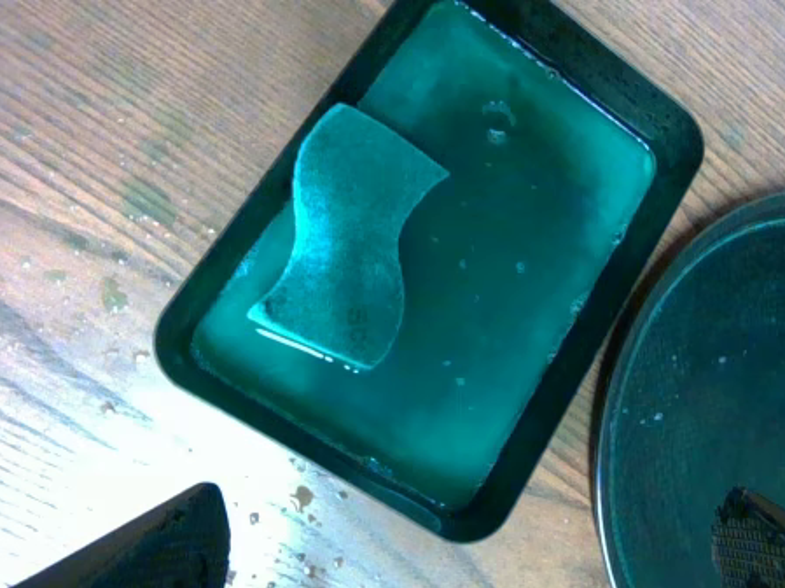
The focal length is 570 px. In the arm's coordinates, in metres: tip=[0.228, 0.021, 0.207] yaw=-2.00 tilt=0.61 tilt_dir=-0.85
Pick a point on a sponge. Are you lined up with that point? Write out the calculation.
Sponge: pixel (347, 237)
Where the gripper would land if lowered straight down: (355, 415)
Offset right in the image ≈ -0.010 m
Offset up in the image ≈ 0.087 m
Image right, in the arm's axes = (cos(yaw), sin(yaw)) = (cos(-2.00), sin(-2.00)) = (-0.416, -0.909)
Image up, in the arm's axes = (-sin(yaw), cos(yaw)) = (0.909, -0.416)
Move = offset right · image right + offset up · image up = -0.010 · (-0.416, -0.909) + 0.087 · (0.909, -0.416) = (0.083, -0.027) m
Goal = tip + move = (0.228, 0.021) + (0.083, -0.027) = (0.311, -0.006) m
Distance to move = √(0.083² + (-0.027)²) = 0.087 m
Lined up (within 0.02 m)? 0.087 ≥ 0.02, so no
